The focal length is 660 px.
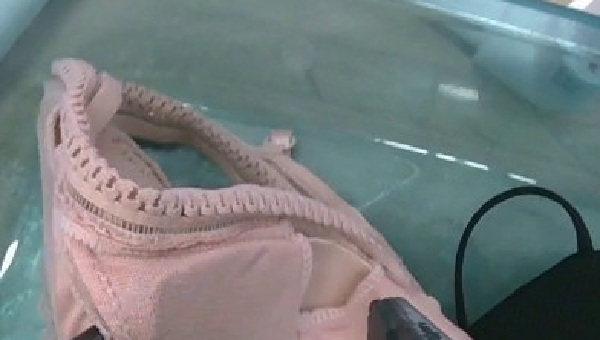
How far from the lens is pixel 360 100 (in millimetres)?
270

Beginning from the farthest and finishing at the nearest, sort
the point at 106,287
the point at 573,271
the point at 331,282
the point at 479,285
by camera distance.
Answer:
the point at 479,285 > the point at 573,271 > the point at 331,282 > the point at 106,287

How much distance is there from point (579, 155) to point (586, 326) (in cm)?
9.5

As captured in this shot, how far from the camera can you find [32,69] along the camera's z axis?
260 millimetres

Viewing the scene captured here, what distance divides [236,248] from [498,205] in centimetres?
16.0

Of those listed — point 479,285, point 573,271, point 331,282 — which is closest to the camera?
point 331,282

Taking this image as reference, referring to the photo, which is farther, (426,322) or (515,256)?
(515,256)

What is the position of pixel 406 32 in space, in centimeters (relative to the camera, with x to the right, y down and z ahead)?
(4.4, -5.7, 27.6)

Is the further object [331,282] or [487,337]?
[487,337]

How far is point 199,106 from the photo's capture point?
0.27 metres

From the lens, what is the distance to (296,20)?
0.897 feet

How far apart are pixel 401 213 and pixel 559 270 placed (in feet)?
0.22

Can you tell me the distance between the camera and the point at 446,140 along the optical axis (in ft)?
0.89

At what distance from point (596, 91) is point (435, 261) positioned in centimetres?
8.6

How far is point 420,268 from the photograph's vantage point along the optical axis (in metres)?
0.26

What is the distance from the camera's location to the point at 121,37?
267 millimetres

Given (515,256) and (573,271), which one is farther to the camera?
(515,256)

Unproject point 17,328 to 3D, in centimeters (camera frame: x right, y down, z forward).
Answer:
(-10.7, 6.0, 24.5)

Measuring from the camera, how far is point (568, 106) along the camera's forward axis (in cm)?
25.2

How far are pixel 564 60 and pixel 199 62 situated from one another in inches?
5.43

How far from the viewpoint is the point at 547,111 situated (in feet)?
0.91

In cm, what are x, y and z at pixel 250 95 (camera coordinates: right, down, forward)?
(-2.0, -3.0, 26.7)

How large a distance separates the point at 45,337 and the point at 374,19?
0.594ft
